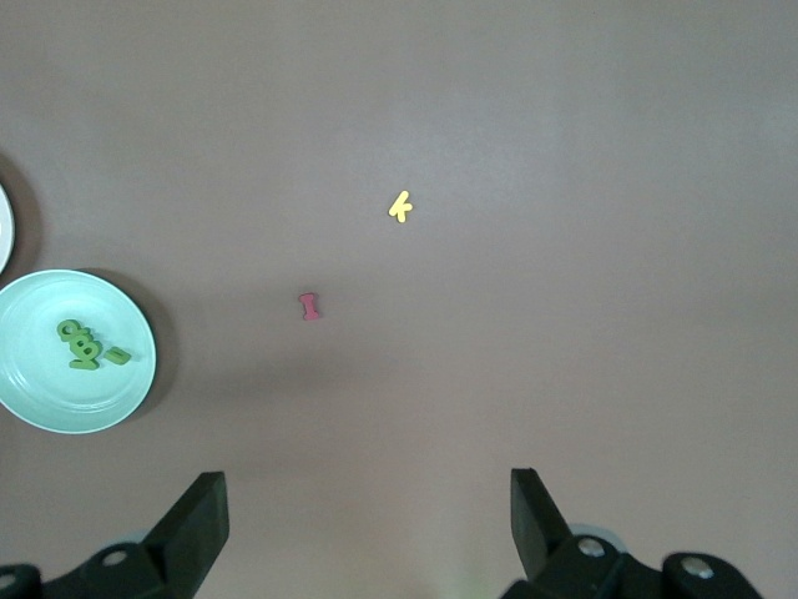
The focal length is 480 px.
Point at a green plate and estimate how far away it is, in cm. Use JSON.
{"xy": [59, 398], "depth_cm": 58.7}
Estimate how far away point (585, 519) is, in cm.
67.2
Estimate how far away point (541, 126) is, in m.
0.58
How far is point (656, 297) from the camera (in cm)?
62.5
